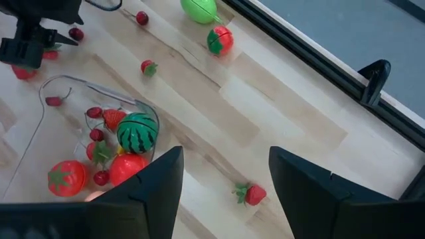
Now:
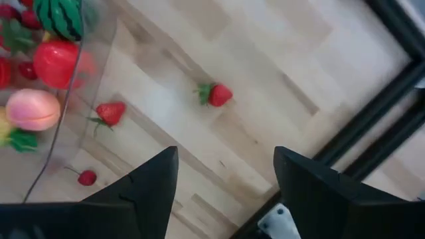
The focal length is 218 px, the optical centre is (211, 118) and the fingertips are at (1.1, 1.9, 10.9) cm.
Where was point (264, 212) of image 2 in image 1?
out of view
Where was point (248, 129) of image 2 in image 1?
[281, 225]
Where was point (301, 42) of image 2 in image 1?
[321, 145]
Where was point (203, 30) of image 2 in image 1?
[238, 139]
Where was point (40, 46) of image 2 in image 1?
[117, 159]
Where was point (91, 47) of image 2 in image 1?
[150, 156]
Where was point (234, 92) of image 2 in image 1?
[268, 191]
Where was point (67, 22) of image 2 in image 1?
[139, 142]
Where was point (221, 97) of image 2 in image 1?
[257, 196]
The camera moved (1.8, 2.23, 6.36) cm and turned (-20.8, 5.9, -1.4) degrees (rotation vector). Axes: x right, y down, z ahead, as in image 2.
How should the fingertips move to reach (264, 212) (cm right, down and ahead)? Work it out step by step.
Same point in image 1: out of view, so can't triangulate
Estimated depth ≈ 32.6 cm
Right of the camera ≈ 8.0 cm
Down from the camera ≈ 14.2 cm
Offset = (right, down, depth) - fingertips = (8.0, 14.2, 32.6) - (1.1, 1.9, 10.9) = (6.9, 12.3, 21.7) cm
Between the fingers? no
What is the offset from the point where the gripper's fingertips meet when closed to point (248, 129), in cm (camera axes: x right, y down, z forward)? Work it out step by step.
Same point in image 1: (281, 225)
Lens distortion: small, but the shift is too small to rely on once the turn is undone
Estimated depth ≈ 31.8 cm
Right of the camera = (x - centre x) × depth / focal length = (248 - 211) × 31.8 / 218 = 5.4 cm
Down from the camera = (y - centre y) × depth / focal length = (129 - 118) × 31.8 / 218 = 1.6 cm
Offset = (right, down, depth) - fingertips = (5.4, 1.6, 31.8) - (1.1, 1.9, 10.9) = (4.3, -0.3, 20.9) cm
Between the fingers? no
